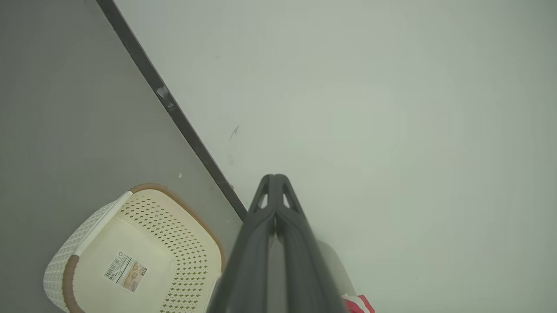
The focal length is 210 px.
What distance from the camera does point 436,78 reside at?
1.574 feet

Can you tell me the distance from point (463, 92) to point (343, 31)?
0.313 m

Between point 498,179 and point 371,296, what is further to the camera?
point 371,296

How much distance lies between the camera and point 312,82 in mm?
540

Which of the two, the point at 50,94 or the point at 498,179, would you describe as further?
the point at 498,179

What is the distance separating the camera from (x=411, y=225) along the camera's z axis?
0.706 metres

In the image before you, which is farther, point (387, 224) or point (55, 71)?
point (387, 224)

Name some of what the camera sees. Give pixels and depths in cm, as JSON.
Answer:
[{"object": "basket", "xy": [165, 226], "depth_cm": 46.7}]

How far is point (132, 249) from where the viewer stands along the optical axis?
1.426 ft

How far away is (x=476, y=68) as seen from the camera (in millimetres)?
451

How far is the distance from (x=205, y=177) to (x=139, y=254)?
0.303 meters

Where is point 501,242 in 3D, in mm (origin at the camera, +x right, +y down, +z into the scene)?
(740, 313, 666)

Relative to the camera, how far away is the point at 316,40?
49.0cm

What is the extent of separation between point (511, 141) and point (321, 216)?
56.8 centimetres

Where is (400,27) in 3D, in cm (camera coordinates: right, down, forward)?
(26.0, -26.3, 44.6)

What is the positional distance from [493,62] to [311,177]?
521mm

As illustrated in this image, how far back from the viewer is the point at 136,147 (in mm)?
508

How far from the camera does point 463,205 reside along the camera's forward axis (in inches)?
24.76
